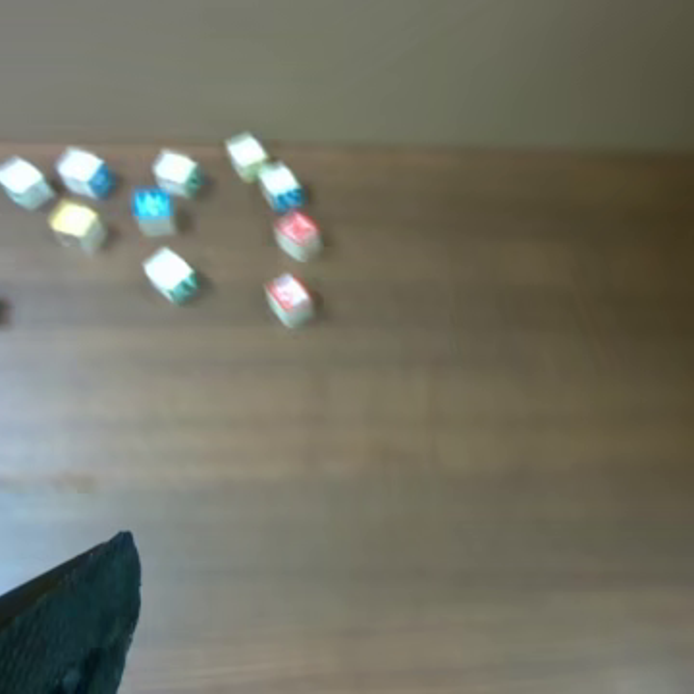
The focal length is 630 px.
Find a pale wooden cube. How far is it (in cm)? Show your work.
Position in the image: (20, 180)
Edges: (8, 161), (39, 205)
Apparent size = √((39 - 8)² + (205 - 161)²) = 54 px
Real size ≈ 5.2 cm
Depth = focal length · real size / apparent size = 630 · 5.2 / 54 = 60.7 cm
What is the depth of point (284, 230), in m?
0.63
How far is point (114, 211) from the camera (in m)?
0.65
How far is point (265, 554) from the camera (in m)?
0.51
